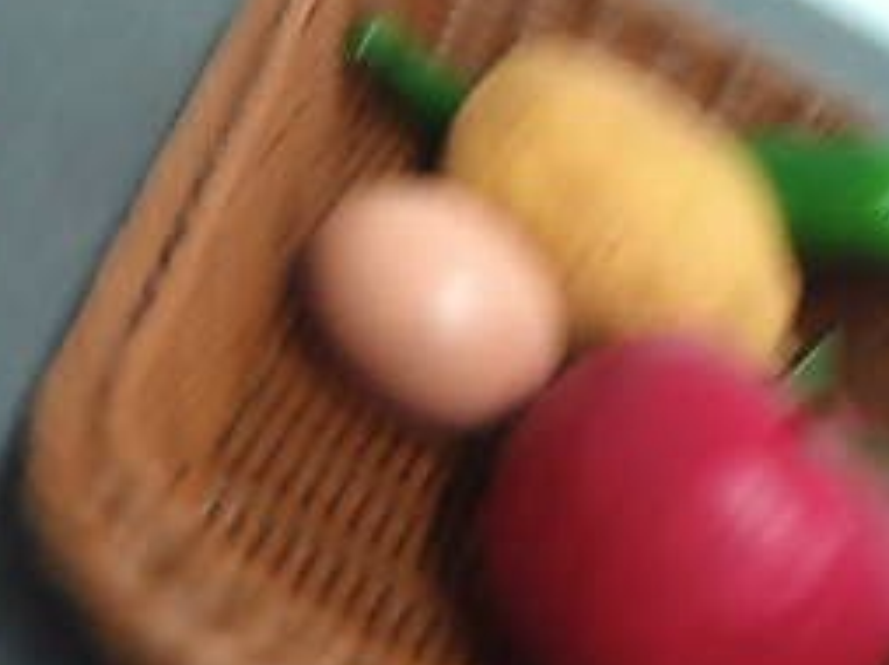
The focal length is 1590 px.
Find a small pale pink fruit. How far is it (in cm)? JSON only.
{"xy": [435, 302], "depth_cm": 31.9}
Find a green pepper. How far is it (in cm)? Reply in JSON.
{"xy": [869, 190], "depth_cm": 40.2}
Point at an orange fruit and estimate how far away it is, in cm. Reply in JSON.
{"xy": [628, 197], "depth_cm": 35.0}
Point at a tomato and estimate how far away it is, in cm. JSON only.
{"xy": [701, 547], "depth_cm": 25.8}
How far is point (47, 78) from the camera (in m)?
0.387
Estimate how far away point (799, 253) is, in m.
0.419
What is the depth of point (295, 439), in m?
0.320
